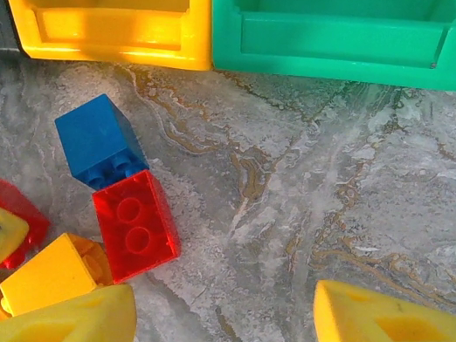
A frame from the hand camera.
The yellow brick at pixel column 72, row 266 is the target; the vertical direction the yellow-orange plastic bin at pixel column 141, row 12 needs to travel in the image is down.
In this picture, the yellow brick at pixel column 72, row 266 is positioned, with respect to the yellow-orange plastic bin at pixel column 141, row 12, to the left.
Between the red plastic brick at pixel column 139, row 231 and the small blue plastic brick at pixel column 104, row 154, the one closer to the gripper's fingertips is the red plastic brick.
